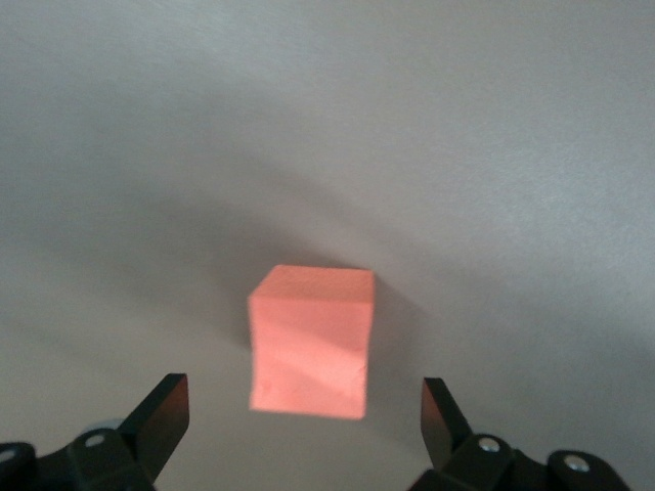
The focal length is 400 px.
how much do i slide the jaws over and up or down so they're lined up on the small matte orange foam block seen at [310, 312]
1) 1mm right, 30mm down 2) 1mm right, 30mm up

2

How much further along its pointing direction must the tool tip go to reach the level of the small matte orange foam block seen at [310, 312]?
1) 41mm 2) 27mm

2

